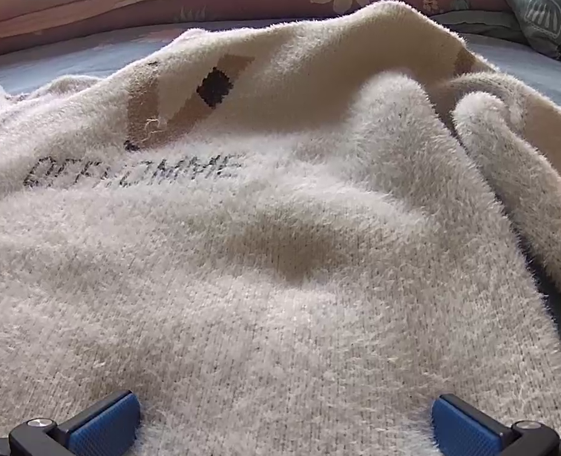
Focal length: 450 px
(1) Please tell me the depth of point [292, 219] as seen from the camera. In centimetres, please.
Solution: 21.9 cm
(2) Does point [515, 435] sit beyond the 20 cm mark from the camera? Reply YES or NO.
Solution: NO
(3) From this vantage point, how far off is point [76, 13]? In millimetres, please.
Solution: 923 mm
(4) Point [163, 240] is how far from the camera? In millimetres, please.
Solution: 211 mm
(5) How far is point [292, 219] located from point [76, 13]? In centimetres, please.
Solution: 100.8 cm
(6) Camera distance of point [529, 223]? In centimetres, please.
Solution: 19.2 cm
